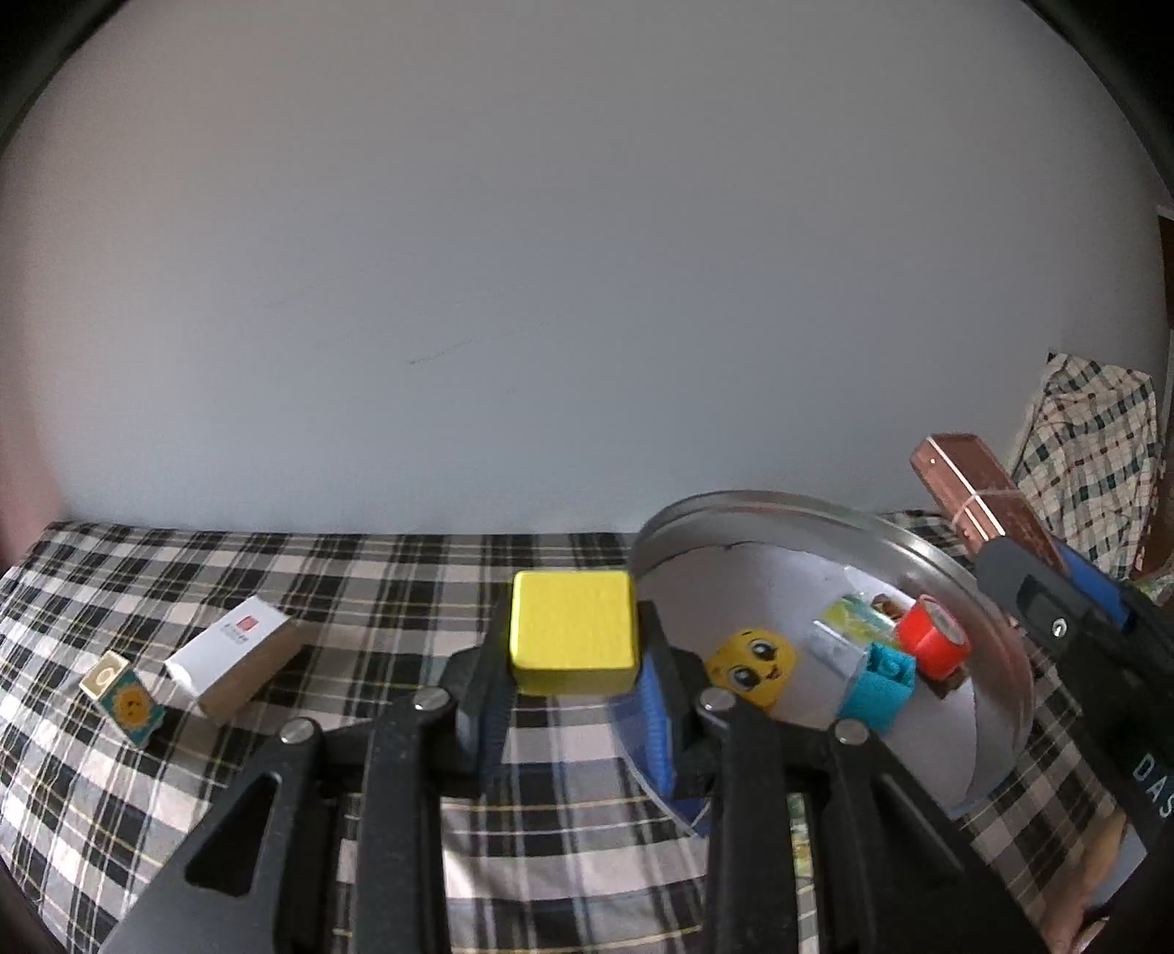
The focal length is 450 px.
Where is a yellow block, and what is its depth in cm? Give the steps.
Pixel: (572, 621)
Edges: (510, 632), (637, 632)
Size in the image = 637 − 510 = 127 px
Physical size ≈ 2.8 cm
Depth = focal length × physical size ÷ size in the image = 450 × 2.8 ÷ 127 = 9.9 cm
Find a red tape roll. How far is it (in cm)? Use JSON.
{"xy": [931, 634], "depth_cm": 18.9}
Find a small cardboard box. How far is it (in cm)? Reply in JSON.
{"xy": [238, 654], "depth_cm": 17.9}
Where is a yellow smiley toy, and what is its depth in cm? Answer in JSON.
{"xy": [752, 664], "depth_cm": 20.0}
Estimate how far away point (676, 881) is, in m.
0.130
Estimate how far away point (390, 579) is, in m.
0.297
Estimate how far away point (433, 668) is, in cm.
23.0
